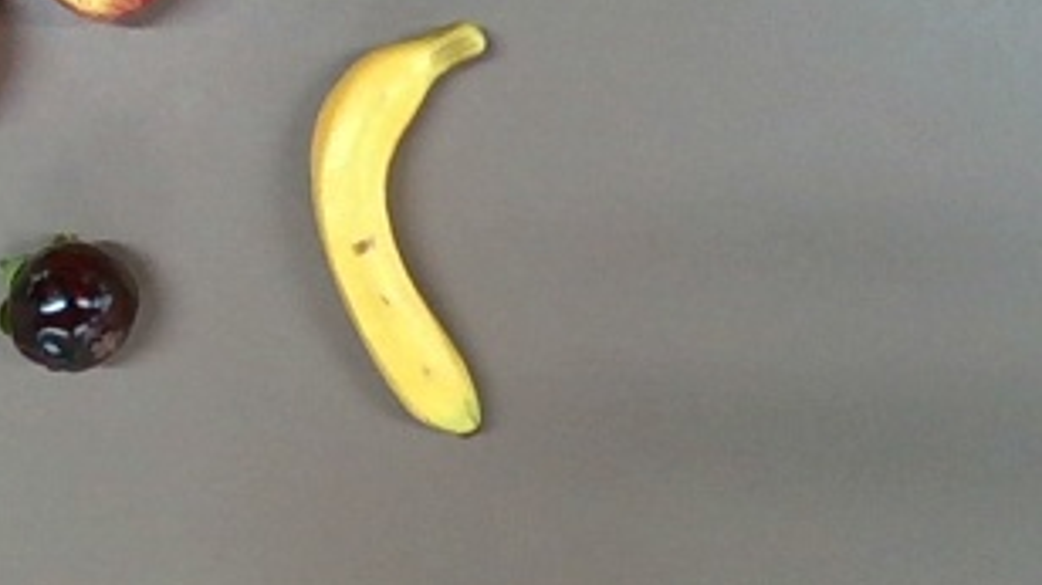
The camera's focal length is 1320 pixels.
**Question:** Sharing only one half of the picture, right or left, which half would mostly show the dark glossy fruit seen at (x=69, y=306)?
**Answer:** left

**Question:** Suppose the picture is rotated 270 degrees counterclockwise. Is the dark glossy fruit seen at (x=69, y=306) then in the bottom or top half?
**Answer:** top

